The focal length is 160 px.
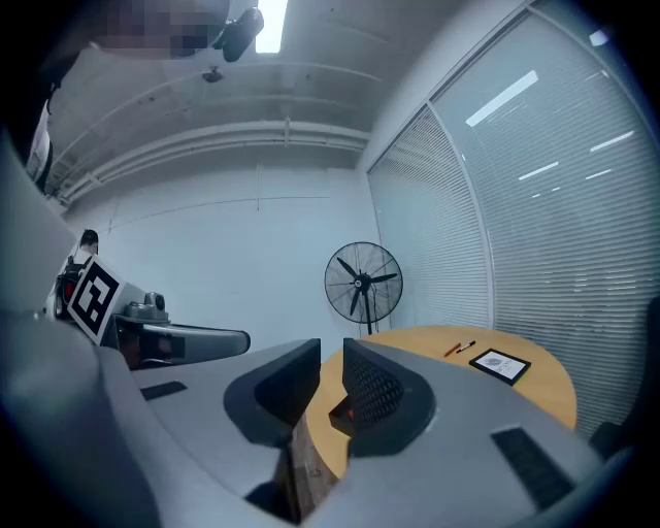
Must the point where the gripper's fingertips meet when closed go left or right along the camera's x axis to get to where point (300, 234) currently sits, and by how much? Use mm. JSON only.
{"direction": "left", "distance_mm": 349}

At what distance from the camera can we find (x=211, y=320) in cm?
133.5

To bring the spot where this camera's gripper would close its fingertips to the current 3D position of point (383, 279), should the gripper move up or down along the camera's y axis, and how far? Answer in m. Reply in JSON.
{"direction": "down", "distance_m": 0.115}

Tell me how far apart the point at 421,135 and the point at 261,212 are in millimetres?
1762

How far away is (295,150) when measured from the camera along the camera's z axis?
1896 millimetres

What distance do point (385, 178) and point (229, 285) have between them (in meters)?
2.02

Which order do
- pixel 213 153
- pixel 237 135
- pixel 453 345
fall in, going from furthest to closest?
pixel 213 153 → pixel 237 135 → pixel 453 345

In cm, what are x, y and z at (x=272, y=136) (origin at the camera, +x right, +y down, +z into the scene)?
(-65.5, -138.5, 139.7)

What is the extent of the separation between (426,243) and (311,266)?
45.62 inches

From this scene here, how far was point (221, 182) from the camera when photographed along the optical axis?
154.9cm

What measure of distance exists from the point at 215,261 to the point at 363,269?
5.086ft

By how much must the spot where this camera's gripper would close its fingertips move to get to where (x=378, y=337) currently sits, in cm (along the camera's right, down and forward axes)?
(29.4, 41.3, 77.3)

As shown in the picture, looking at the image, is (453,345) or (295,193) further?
(295,193)

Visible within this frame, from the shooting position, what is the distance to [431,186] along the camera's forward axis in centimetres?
102.9

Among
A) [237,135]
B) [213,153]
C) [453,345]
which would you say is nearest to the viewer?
[453,345]

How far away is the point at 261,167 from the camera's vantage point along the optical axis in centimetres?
172.2

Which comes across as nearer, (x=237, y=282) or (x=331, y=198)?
(x=237, y=282)

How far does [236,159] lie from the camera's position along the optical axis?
5.366 ft

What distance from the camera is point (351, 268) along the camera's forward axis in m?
1.50

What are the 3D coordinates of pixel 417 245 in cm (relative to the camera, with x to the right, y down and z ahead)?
(74.2, -13.6, 126.0)

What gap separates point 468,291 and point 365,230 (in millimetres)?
1331

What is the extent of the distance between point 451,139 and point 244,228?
202.6 cm

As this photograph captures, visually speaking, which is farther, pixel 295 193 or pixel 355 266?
pixel 295 193

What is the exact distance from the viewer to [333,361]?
0.68 meters

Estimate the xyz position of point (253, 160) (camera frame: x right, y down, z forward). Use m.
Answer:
(-1.025, -1.319, 1.700)

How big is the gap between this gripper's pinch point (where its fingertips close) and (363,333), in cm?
184.3

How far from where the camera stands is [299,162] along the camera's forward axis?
1.88 metres
